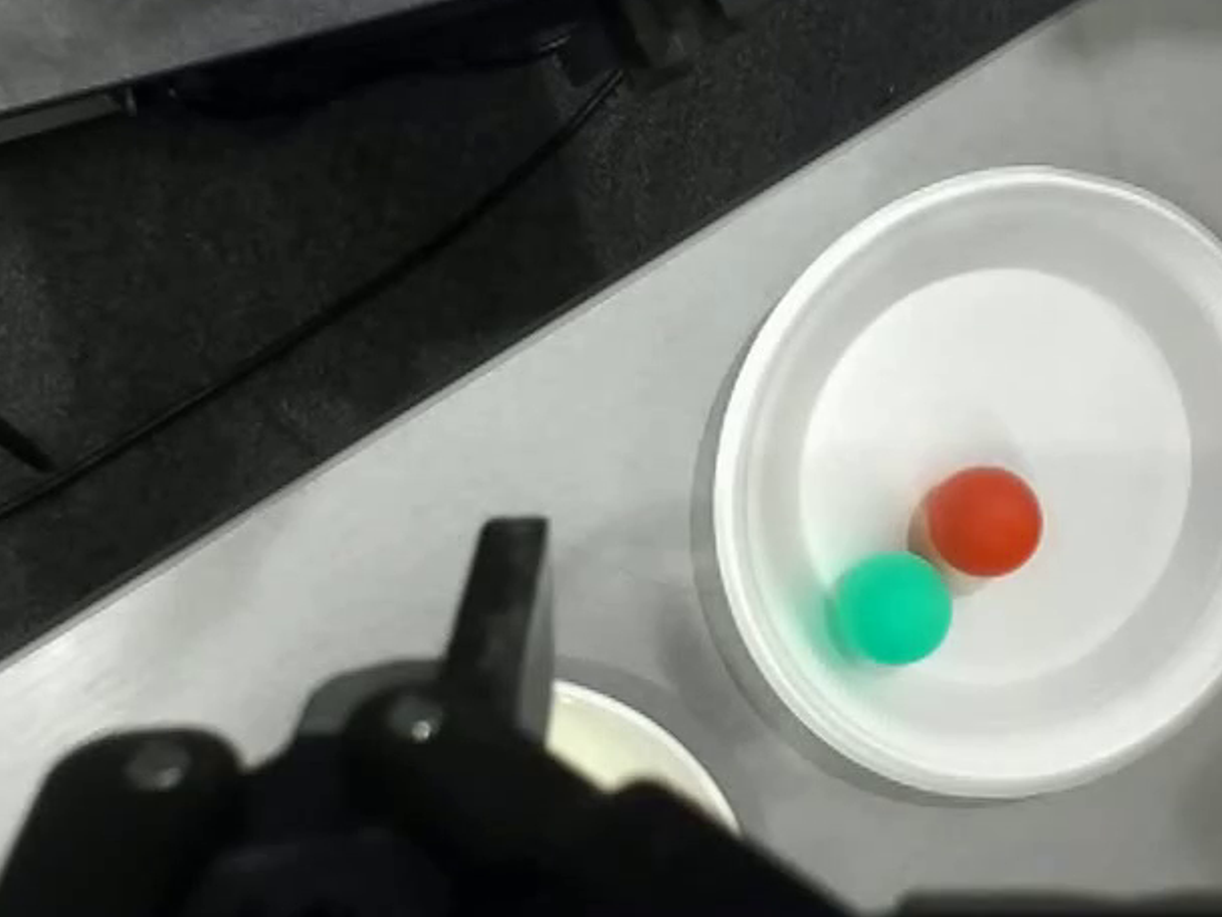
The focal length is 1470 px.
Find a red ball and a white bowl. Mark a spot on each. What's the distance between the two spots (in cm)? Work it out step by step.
Red ball: at (977, 511), depth ≈ 50.2 cm
White bowl: at (1022, 326), depth ≈ 53.3 cm
Offset in the image plane ≈ 6.8 cm
Depth offset = 53.3 − 50.2 = 3.1 cm
Straight-line distance = √(offset in the image plane² + depth offset²) = √(6.8² + 3.1²) = 7.5 cm
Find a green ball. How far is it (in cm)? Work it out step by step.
Pixel: (887, 602)
Edge pixels: (833, 608), (949, 608)
Span in the image = 949 − 833 = 116 px
True span ≈ 3.9 cm
Distance from the camera = focal length × true span ÷ span in the image = 1470 × 3.9 ÷ 116 = 49.4 cm
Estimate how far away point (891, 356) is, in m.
0.525
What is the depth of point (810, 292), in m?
0.499
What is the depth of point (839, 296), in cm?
50.8
